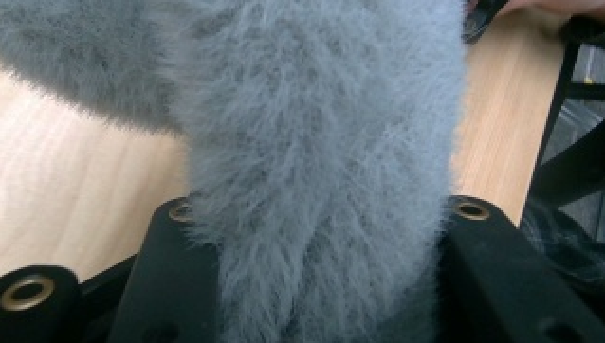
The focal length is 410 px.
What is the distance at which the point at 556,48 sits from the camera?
37.2 cm

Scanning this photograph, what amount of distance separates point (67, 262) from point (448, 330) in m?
0.189

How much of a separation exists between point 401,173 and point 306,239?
1.9cm

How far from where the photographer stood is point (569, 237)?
428 mm

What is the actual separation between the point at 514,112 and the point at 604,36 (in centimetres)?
8.4

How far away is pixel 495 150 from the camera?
314 millimetres

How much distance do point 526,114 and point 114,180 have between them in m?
0.307

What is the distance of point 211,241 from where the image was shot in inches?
2.78

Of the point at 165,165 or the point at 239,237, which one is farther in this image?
the point at 165,165

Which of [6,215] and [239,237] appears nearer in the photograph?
[239,237]

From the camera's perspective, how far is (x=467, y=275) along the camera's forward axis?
66 millimetres

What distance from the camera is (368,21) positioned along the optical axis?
0.215 feet

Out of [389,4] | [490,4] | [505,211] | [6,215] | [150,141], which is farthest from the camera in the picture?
[505,211]

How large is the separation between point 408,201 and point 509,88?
12.31 inches

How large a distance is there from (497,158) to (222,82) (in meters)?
0.293

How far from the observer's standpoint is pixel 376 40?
0.066 metres

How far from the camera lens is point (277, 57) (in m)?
0.064

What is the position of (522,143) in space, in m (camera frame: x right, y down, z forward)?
(0.168, -0.022, 0.325)

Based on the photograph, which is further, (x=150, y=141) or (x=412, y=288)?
(x=150, y=141)

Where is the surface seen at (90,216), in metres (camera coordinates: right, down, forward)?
(-0.110, 0.023, 0.206)

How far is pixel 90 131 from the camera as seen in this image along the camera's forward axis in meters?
0.217

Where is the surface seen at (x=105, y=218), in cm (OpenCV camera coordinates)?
(-10.3, 2.5, 20.8)

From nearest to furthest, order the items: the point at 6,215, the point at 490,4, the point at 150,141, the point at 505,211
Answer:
the point at 6,215, the point at 150,141, the point at 490,4, the point at 505,211
